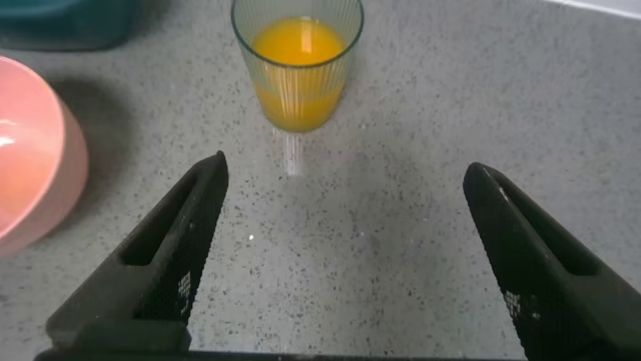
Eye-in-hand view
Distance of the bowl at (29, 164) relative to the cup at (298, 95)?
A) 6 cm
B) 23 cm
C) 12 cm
B
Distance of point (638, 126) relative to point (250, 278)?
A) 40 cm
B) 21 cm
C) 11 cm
A
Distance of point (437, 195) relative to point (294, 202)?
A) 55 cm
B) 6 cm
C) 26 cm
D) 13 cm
D
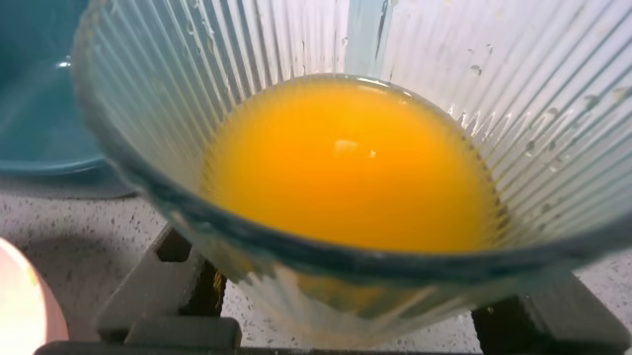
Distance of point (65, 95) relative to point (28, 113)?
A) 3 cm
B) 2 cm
A
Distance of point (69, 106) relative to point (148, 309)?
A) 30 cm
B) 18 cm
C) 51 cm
A
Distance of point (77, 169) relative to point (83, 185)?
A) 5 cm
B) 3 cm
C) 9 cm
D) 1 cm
B
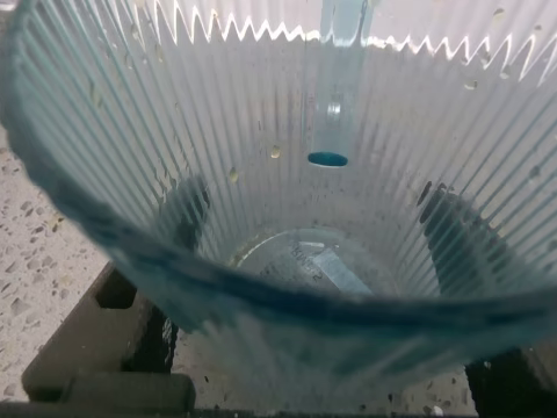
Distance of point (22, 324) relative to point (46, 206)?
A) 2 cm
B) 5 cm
B
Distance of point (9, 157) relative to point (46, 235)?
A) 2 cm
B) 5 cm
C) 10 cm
B
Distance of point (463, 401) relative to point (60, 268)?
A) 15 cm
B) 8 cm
A
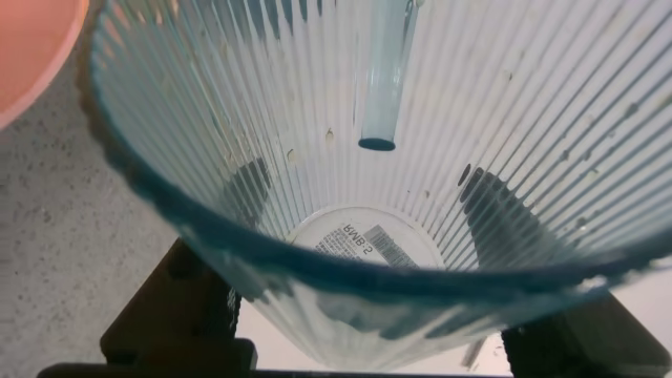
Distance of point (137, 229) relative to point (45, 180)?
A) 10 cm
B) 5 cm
A
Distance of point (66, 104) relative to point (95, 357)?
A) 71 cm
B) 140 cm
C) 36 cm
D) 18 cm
D
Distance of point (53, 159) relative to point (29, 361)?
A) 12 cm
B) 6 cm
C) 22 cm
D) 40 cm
A
